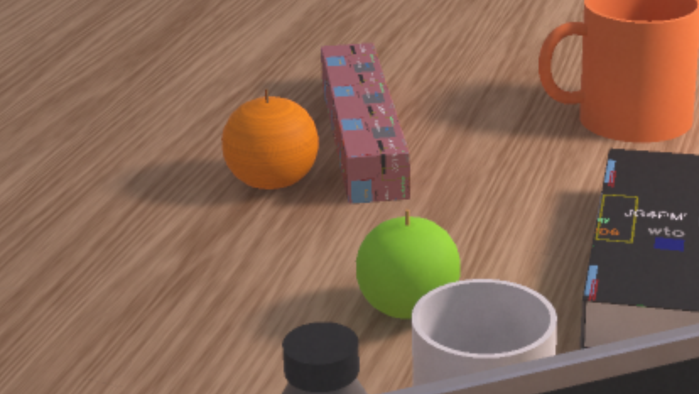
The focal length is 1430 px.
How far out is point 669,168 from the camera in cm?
97.8

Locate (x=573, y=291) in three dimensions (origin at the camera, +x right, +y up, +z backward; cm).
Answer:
(14.2, -6.0, -90.6)

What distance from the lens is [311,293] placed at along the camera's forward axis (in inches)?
36.07

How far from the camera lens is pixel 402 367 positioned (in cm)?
83.9

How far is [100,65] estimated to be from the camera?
1269 mm

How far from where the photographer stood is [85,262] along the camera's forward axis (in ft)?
3.153

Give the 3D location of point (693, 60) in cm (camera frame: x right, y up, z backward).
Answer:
(26.3, 10.4, -108.1)

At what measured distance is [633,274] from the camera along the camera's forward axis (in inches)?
33.69

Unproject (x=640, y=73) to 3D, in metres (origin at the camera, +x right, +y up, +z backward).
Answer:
(0.219, 0.093, -1.067)

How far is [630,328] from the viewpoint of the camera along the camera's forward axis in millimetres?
837

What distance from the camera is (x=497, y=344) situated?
2.429 feet

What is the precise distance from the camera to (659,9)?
112.7cm
